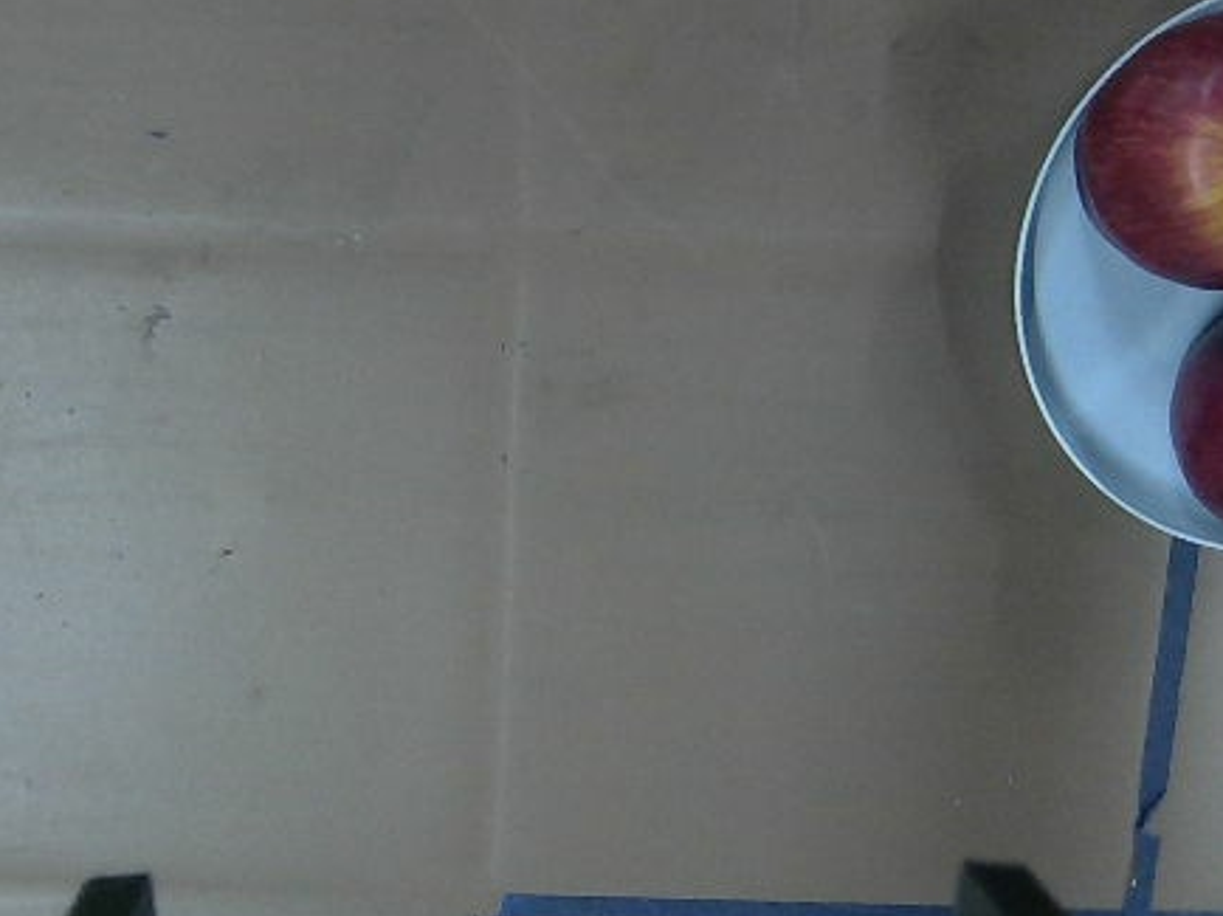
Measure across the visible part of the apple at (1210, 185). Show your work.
Actual span: about 7.6 cm
Endpoints: (1210, 15), (1210, 286)
Apparent span = 286 - 15 = 271 px
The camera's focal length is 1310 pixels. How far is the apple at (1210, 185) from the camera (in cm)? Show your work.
Distance from the camera = focal length * actual span / apparent span = 1310 * 7.6 / 271 = 36.7 cm
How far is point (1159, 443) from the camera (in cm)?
43.3
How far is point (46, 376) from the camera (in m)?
0.440
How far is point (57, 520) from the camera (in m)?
0.448
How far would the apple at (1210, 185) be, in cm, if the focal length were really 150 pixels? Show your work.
Distance from the camera = focal length * actual span / apparent span = 150 * 7.6 / 271 = 4.2 cm
